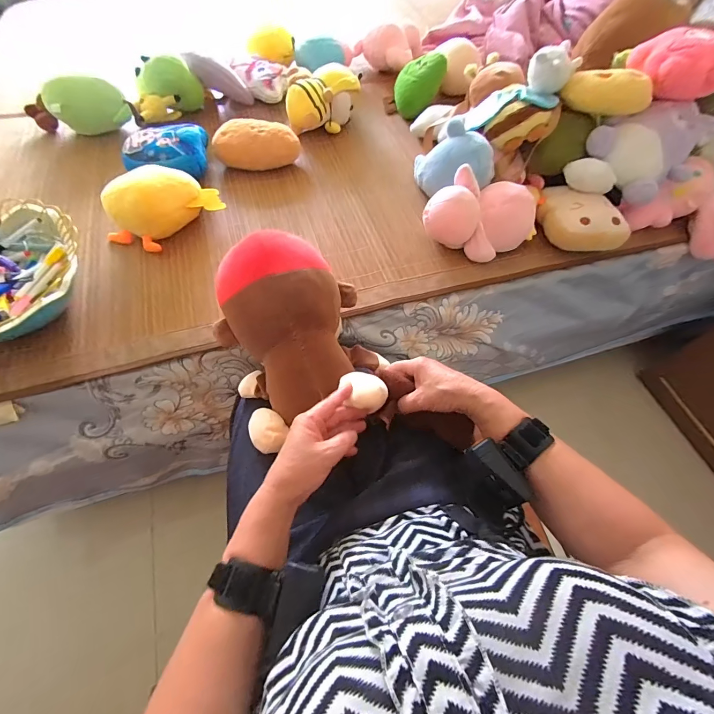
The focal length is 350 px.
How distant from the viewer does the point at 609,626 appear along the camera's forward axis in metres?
0.162

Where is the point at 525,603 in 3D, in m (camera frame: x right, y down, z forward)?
(0.087, 0.128, 0.181)

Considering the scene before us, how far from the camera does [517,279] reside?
763 millimetres

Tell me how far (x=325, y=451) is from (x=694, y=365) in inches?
47.45

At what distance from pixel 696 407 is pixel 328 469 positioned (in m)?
1.241

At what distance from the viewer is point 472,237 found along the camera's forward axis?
2.288 ft

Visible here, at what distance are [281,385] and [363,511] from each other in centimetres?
19.6

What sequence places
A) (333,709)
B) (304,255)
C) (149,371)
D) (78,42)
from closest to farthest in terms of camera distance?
(333,709)
(304,255)
(149,371)
(78,42)

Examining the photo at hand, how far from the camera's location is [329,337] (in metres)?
0.502

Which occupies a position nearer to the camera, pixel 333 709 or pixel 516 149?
pixel 333 709

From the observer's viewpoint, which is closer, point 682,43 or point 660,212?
point 682,43

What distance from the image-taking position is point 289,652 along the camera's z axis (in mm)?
243

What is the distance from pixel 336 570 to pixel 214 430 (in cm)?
44.2

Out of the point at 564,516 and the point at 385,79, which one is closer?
the point at 564,516

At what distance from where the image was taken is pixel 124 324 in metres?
0.621

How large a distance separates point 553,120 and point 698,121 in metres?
0.289

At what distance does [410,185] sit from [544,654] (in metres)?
0.879

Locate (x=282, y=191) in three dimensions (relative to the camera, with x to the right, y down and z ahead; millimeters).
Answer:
(-177, -396, 833)

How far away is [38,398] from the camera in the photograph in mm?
607

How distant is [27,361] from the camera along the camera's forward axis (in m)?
0.589

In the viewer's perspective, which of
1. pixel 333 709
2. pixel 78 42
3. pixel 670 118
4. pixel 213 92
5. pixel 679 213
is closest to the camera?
pixel 333 709

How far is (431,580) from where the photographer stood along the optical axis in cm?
20.9

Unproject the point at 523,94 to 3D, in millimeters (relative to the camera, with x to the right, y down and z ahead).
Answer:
(335, -528, 700)
